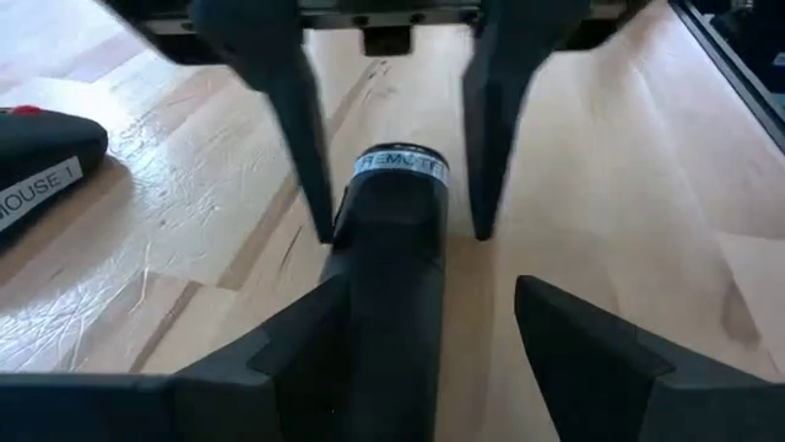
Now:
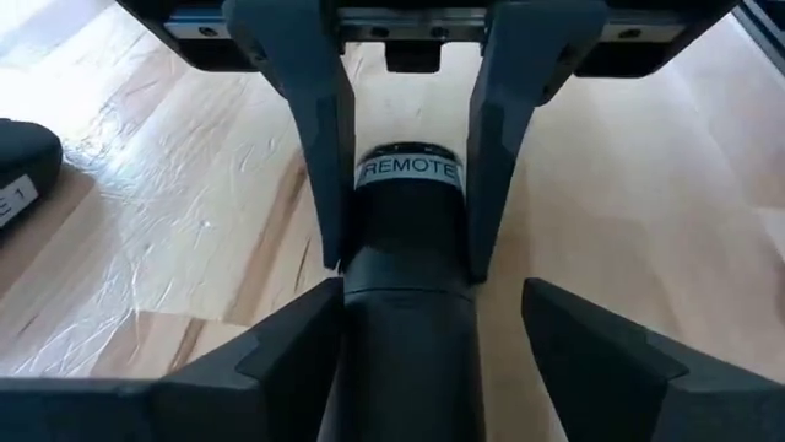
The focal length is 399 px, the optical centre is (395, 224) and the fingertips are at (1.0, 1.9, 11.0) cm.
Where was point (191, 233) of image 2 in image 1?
[202, 215]
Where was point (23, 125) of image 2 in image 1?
[81, 119]
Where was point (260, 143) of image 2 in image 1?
[272, 149]
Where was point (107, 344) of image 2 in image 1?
[117, 295]
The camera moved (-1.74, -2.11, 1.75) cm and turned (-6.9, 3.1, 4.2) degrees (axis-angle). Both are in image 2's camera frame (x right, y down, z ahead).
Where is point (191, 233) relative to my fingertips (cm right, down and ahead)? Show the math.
In image 1: (202, 215)
Lens distortion: small
Corrected for the turn = (202, 215) rotated by (6.9, -3.1, -4.2) degrees = (171, 181)
Parallax in y = 181 - 233 = -52 px
Pixels from centre = 181 - 224 = -43 px
Depth = (focal length * move down - pixels from centre * move ahead) / parallax = (399 * (-2.11) - (-43) * 1.75) / (-52) = (-841.89 - (-75.25)) / (-52) = -766.64 / (-52) = 14.7 cm
Right of the camera = (x - centre x) * depth / focal length = (191 - 395) * 14.7 / 399 = -7.5 cm
Down from the camera = (y - centre y) * depth / focal length = (233 - 224) * 14.7 / 399 = 0.3 cm
From the fingertips = (right, down, depth) - fingertips = (-7.5, 0.3, 14.7) - (1.0, 1.9, 11.0) = (-8.5, -1.6, 3.7) cm
Between the fingers? no
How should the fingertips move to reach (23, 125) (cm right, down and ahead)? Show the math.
In image 1: (81, 119)
Lens distortion: small
Corrected for the turn = (81, 119) rotated by (6.9, -3.1, -4.2) degrees = (22, 86)
Parallax in y = 86 - 125 = -39 px
Pixels from centre = 86 - 224 = -138 px
Depth = (focal length * move down - pixels from centre * move ahead) / parallax = (399 * (-2.11) - (-138) * 1.75) / (-39) = (-841.89 - (-241.5)) / (-39) = -600.39 / (-39) = 15.4 cm
Right of the camera ≈ -14.5 cm
Down from the camera ≈ -3.9 cm
From the fingertips = (right, down, depth) - fingertips = (-14.5, -3.9, 15.4) - (1.0, 1.9, 11.0) = (-15.5, -5.8, 4.4) cm
Between the fingers? no
